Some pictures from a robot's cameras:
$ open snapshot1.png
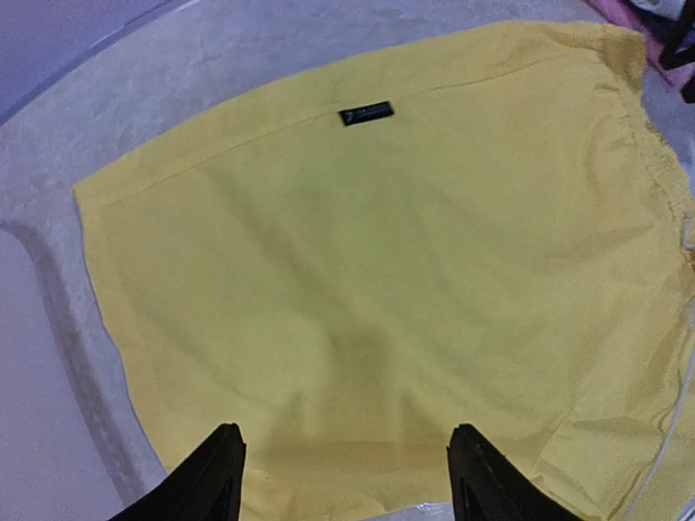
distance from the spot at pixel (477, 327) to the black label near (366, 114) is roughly 17.2 centimetres
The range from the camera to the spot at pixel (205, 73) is 26.8 centimetres.
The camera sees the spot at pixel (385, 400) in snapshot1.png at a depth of 22.8 centimetres.
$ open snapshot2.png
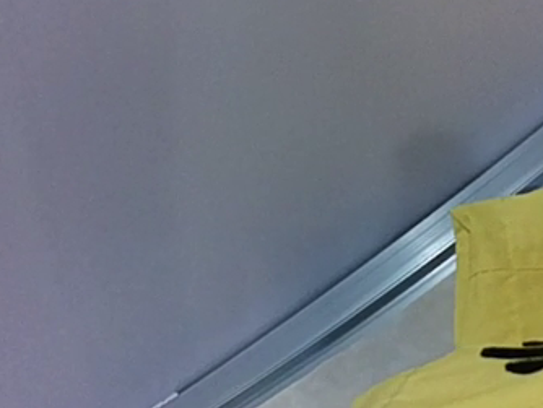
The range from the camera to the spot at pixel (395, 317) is 22.5 centimetres.
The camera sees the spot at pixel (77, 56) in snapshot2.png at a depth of 16.5 centimetres.
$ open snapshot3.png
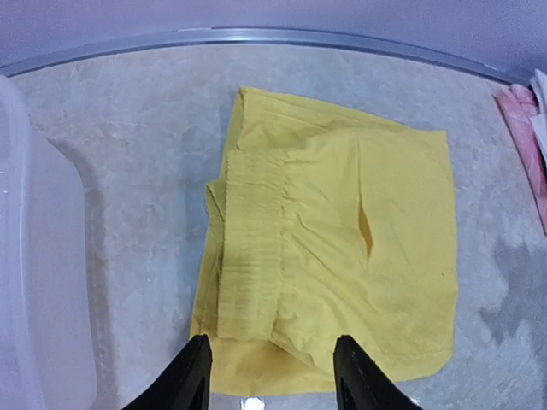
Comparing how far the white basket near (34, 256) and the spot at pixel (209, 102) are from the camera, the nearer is the white basket near (34, 256).
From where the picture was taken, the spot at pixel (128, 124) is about 28.9 centimetres away.
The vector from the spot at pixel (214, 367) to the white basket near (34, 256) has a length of 18.3 centimetres.
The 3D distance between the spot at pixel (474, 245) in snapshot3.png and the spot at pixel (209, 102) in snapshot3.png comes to 37.7 centimetres.
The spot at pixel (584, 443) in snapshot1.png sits 22.1 centimetres from the camera.
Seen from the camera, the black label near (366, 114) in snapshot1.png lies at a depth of 26.2 centimetres.
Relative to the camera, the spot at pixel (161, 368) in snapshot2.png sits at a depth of 27.1 centimetres.
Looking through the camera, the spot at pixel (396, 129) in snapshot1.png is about 26.0 centimetres away.
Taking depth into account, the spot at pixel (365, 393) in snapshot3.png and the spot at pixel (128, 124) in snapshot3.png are 32.1 centimetres apart.
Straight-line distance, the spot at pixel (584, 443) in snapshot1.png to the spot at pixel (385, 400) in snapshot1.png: 16.9 centimetres.
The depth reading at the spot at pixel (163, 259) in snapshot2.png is 22.7 centimetres.
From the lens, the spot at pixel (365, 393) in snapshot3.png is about 6.0 centimetres away.
